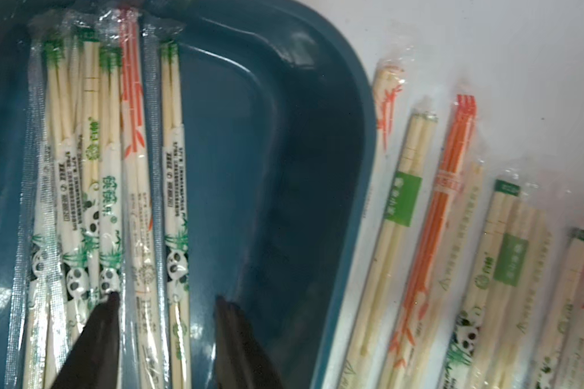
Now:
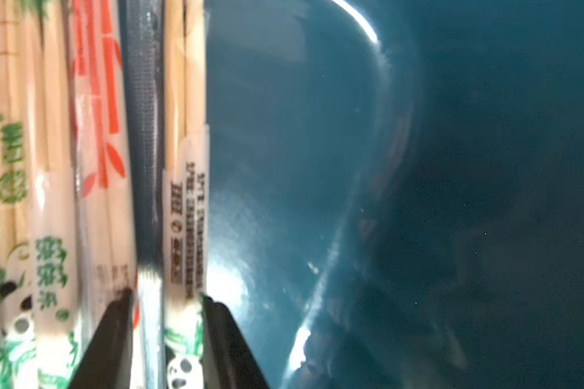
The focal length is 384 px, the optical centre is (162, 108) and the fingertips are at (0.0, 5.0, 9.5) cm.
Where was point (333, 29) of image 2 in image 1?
[242, 81]
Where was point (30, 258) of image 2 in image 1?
[99, 188]
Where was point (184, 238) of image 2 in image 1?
[173, 181]
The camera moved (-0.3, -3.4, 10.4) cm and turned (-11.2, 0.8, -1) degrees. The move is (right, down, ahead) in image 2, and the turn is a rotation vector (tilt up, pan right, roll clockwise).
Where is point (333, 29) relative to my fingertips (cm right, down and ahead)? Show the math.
Same point in image 1: (242, 81)
Lens distortion: small
Without the rotation = (242, 81) rotated by (11.2, -0.8, 1) degrees = (240, 5)
Parallax in x = 240 - 333 = -93 px
Pixels from centre = 240 - 162 = 78 px
Depth = (focal length · move right - pixels from centre · move ahead) / parallax = (384 · (-0.3) - 78 · 10.4) / (-93) = (-115.2 - 811.2) / (-93) = -926.4 / (-93) = 10.0 cm
Right of the camera ≈ 4.4 cm
Down from the camera ≈ -1.9 cm
From the fingertips = (right, down, depth) - fingertips = (4.4, -1.9, 10.0) - (0.0, 5.0, 9.5) = (4.4, -6.9, 0.5) cm
Is that point where the fingertips would close? no
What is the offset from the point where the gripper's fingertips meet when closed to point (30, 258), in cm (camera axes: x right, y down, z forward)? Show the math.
Same point in image 1: (99, 188)
Lens distortion: small
Without the rotation = (99, 188) rotated by (11.2, -0.8, 1) degrees = (94, 111)
Parallax in y = 111 - 258 = -147 px
Pixels from centre = 111 - 108 = 3 px
Depth = (focal length · move down - pixels from centre · move ahead) / parallax = (384 · (-3.4) - 3 · 10.4) / (-147) = (-1305.6 - 31.2) / (-147) = -1336.8 / (-147) = 9.1 cm
Right of the camera ≈ -3.1 cm
Down from the camera ≈ 3.4 cm
From the fingertips = (right, down, depth) - fingertips = (-3.1, 3.4, 9.1) - (0.0, 5.0, 9.5) = (-3.1, -1.6, -0.4) cm
Is that point where the fingertips would close? maybe
